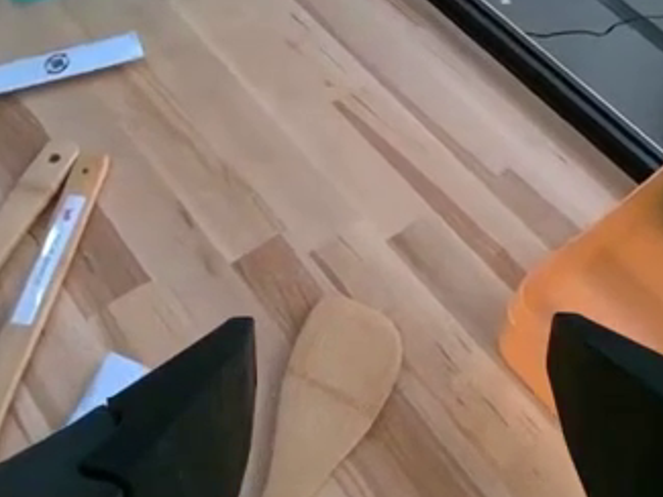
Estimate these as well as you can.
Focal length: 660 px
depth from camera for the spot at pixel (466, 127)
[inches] Approximately 19 in.
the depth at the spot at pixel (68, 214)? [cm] 41 cm from the camera.
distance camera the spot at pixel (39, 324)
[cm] Approximately 38 cm.
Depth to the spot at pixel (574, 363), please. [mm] Approximately 95 mm.
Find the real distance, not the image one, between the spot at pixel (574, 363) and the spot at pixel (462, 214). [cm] approx 36 cm
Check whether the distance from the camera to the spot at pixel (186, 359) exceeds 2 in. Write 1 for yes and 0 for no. 1
